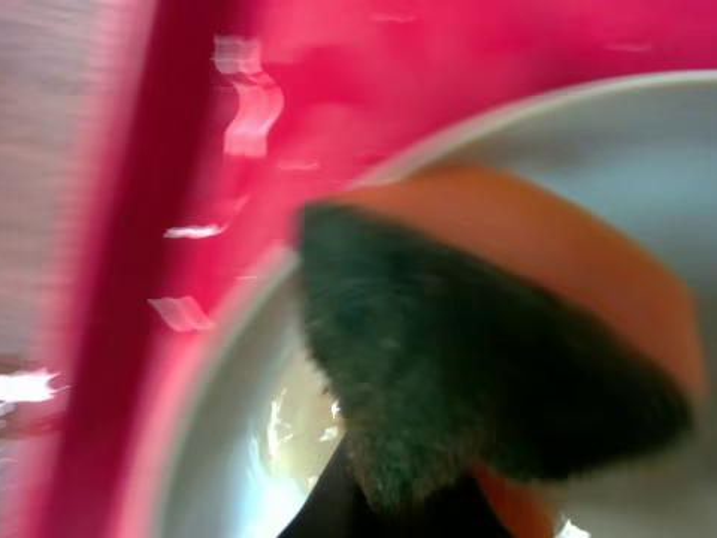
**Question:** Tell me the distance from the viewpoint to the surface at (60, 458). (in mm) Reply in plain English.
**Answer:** About 98 mm from the camera.

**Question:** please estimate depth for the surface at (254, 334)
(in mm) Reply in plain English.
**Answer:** Roughly 95 mm from the viewpoint.

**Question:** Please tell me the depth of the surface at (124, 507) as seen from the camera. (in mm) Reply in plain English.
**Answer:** Maybe 105 mm.

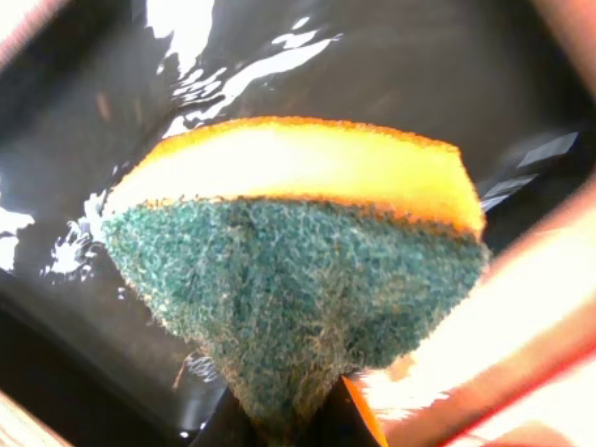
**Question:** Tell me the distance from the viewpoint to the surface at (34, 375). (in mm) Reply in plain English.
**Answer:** About 198 mm from the camera.

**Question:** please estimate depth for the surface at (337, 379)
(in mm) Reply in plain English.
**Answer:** Roughly 75 mm from the viewpoint.

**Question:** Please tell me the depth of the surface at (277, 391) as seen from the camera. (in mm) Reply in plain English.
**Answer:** Maybe 68 mm.

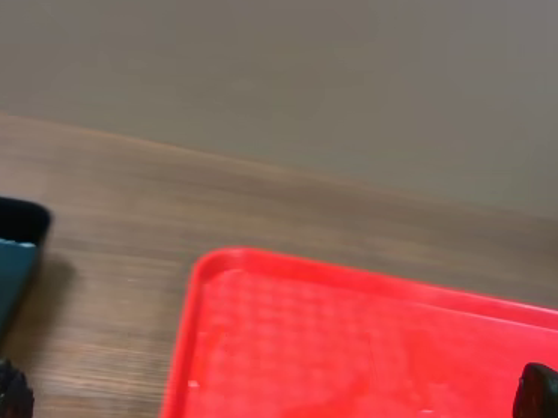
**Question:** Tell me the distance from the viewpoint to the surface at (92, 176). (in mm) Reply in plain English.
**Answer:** About 487 mm from the camera.

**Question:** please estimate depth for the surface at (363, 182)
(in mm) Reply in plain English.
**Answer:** Roughly 651 mm from the viewpoint.

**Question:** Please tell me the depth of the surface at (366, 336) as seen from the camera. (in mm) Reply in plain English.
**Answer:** Maybe 379 mm.

